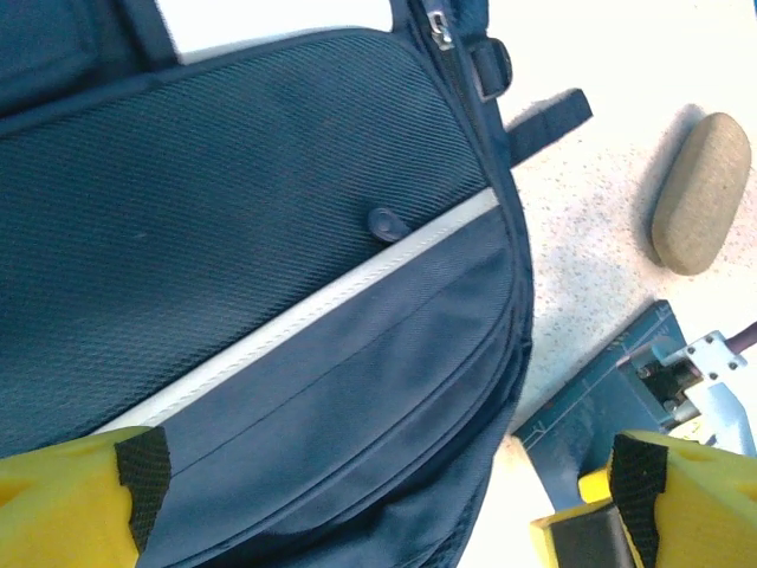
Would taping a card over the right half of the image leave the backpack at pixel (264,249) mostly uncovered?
Yes
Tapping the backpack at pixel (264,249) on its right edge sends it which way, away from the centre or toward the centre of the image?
Away from the centre
